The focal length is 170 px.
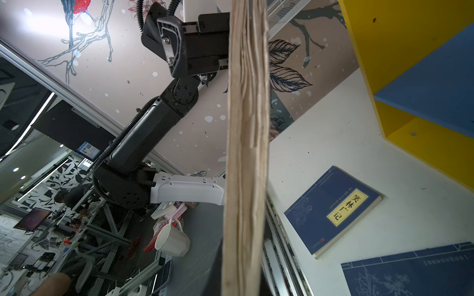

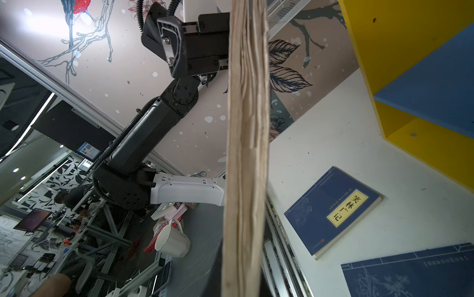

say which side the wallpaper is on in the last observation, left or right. left
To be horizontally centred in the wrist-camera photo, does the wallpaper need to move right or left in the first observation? right
